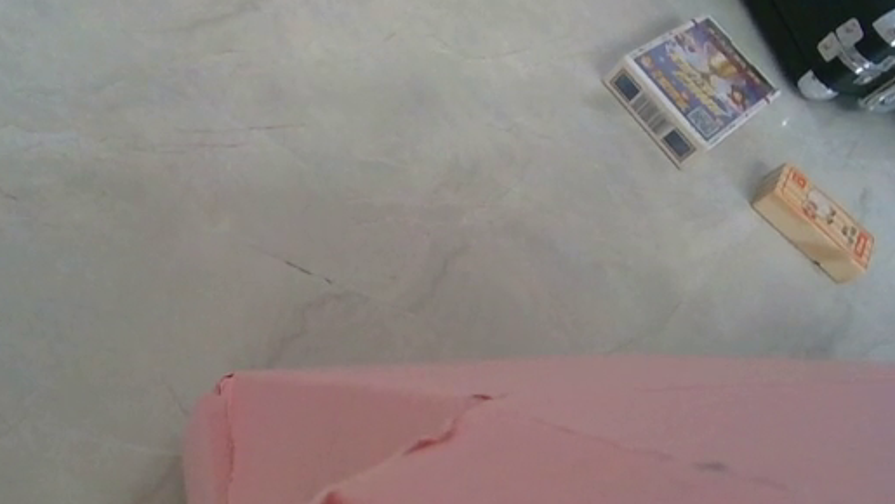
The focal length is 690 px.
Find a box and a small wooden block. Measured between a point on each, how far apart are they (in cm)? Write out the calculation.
Box: pixel (689, 86), depth ~ 33.1 cm
Small wooden block: pixel (793, 204), depth ~ 32.7 cm
Gap in the image plane ~ 7.6 cm
Depth gap = 33.1 - 32.7 = 0.4 cm
Straight-line distance = sqrt(gap in the image plane**2 + depth gap**2) = sqrt(7.6**2 + 0.4**2) = 7.6 cm
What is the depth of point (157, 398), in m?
0.20
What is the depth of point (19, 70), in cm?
22.5
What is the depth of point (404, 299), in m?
0.24
